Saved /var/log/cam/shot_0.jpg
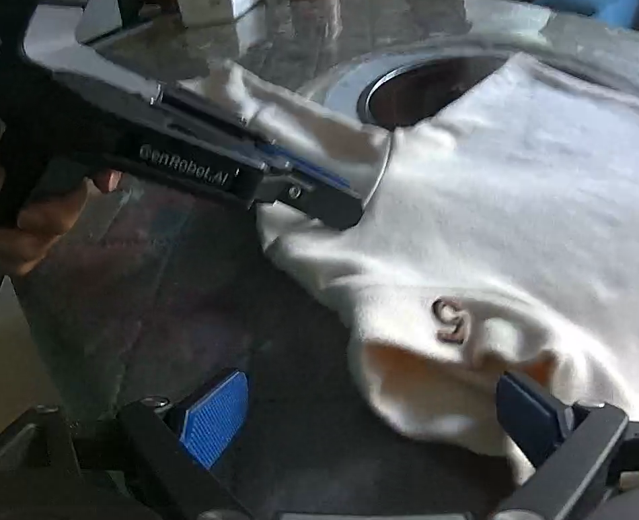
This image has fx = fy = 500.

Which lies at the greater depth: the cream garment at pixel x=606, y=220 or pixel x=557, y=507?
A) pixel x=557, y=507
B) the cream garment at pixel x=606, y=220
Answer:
B
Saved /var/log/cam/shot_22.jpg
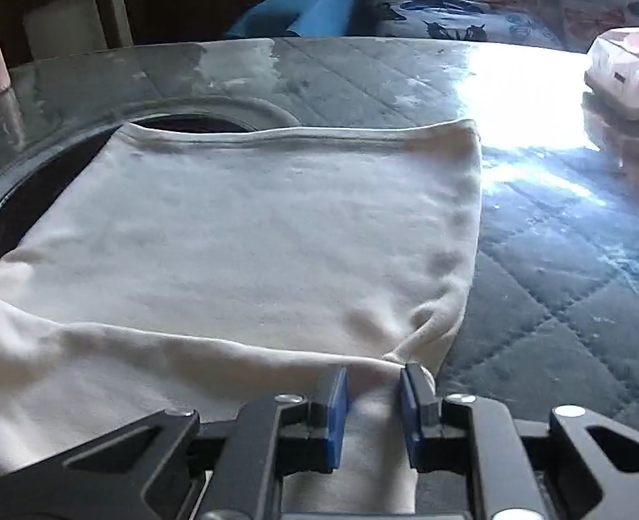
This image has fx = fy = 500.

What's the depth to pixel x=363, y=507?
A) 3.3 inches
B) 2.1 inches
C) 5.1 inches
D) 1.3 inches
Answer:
C
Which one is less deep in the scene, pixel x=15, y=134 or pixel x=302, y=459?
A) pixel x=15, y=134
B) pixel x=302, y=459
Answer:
B
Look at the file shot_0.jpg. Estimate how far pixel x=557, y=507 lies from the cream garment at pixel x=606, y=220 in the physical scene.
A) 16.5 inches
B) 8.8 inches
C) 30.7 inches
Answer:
B
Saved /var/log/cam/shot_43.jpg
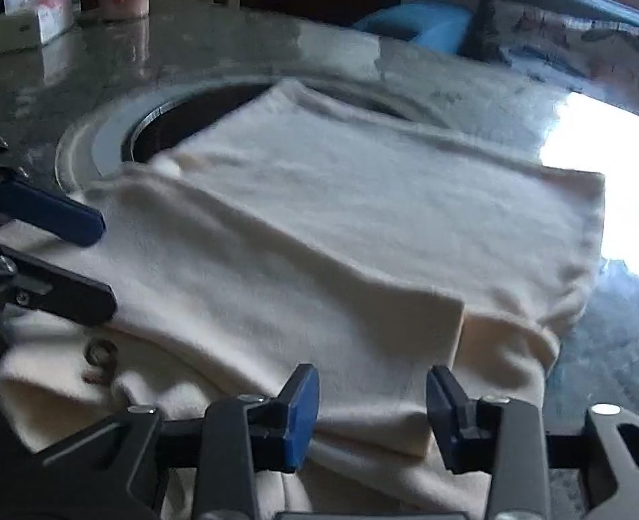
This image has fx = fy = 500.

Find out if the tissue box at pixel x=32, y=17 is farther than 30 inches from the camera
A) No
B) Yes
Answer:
A
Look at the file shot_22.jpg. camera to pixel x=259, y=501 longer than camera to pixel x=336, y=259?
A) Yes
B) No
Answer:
B
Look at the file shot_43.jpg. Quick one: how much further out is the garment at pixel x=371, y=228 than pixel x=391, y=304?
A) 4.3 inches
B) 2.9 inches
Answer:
B
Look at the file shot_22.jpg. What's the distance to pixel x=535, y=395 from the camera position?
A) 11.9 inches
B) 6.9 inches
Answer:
B
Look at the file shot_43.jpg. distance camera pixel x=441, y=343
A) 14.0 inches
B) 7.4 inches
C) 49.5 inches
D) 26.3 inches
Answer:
B
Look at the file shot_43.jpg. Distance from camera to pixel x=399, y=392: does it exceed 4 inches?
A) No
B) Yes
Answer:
B
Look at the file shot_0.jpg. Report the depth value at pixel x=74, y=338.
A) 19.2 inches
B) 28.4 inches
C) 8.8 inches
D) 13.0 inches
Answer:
C
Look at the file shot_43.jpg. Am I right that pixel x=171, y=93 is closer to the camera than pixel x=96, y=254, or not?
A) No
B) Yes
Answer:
A
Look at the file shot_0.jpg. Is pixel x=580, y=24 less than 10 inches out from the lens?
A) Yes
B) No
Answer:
B
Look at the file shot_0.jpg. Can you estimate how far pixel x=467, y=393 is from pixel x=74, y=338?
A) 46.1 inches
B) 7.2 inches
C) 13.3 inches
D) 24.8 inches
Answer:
B
